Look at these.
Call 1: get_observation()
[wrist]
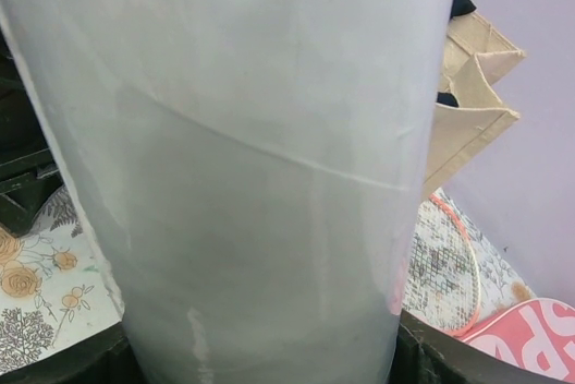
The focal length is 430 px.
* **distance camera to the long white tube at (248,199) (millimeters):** 61
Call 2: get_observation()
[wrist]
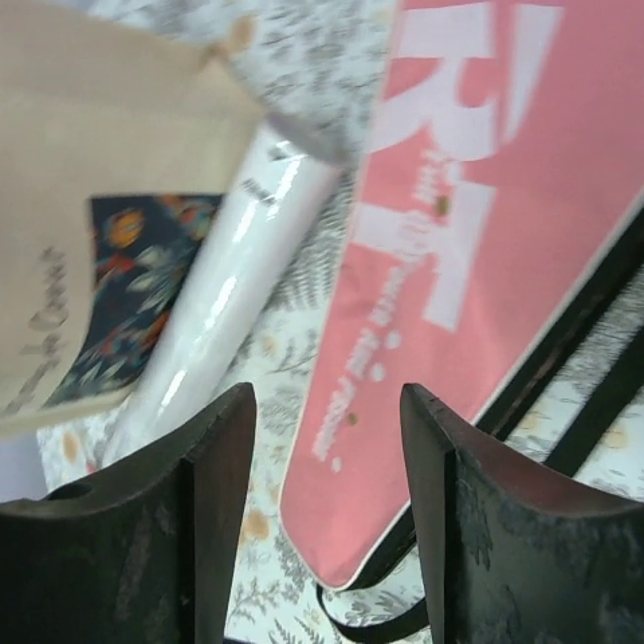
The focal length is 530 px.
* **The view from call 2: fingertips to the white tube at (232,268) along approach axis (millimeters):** 198
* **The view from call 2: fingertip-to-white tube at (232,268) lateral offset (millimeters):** 68 to the left
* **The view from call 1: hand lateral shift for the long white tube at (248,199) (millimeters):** 2 to the left
